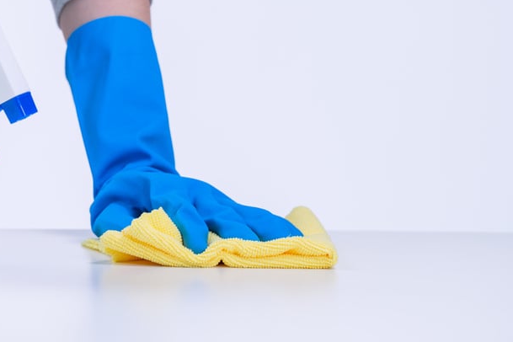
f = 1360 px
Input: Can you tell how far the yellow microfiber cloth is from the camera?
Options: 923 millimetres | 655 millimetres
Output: 923 millimetres
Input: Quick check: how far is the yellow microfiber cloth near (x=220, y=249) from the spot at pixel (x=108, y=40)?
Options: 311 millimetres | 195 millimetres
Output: 311 millimetres
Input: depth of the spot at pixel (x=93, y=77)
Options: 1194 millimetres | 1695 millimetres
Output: 1194 millimetres
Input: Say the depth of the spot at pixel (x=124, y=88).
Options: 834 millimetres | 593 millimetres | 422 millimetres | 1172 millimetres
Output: 1172 millimetres
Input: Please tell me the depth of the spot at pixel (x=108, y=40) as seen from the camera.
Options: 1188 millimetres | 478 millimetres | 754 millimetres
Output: 1188 millimetres
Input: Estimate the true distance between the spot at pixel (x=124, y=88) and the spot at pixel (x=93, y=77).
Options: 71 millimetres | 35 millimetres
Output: 35 millimetres
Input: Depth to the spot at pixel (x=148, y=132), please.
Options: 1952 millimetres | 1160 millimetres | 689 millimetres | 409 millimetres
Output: 1160 millimetres
